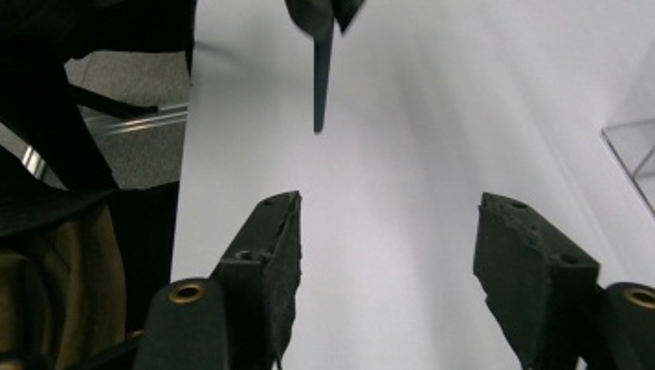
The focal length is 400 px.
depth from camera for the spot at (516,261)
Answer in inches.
3.1 inches
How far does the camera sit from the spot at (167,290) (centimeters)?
6.8 centimeters
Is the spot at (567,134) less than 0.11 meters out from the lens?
no
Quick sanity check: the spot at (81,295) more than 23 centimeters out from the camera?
yes
